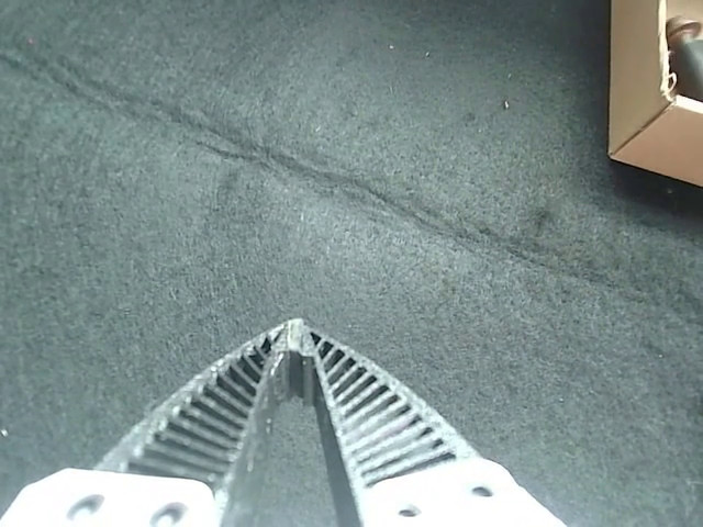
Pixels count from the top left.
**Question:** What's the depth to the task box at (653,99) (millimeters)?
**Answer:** 197 mm

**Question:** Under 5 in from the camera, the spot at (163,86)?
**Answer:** no

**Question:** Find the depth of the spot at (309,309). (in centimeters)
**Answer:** 17.2 cm

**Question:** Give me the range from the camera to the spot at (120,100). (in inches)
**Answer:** 7.5 in

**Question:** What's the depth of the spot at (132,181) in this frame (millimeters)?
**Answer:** 179 mm

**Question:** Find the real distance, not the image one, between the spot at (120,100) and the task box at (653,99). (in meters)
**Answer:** 0.208 m

